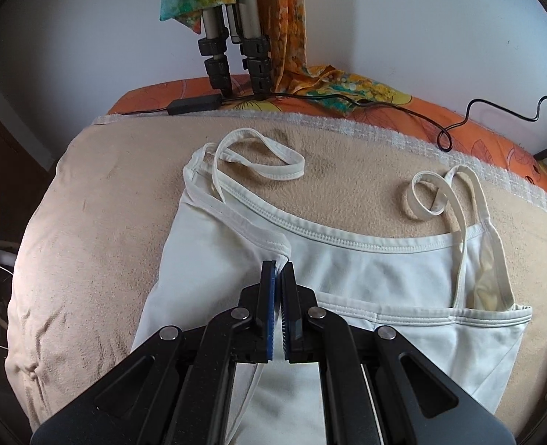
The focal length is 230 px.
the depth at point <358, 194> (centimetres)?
14.7 centimetres.
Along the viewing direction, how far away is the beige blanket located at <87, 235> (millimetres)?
149 millimetres.
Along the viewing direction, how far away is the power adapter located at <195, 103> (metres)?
0.209 metres.
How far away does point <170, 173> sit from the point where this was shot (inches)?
6.7 inches.
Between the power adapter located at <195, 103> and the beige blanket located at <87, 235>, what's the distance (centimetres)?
17.1 centimetres.
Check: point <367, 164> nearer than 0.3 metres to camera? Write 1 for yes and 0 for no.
1
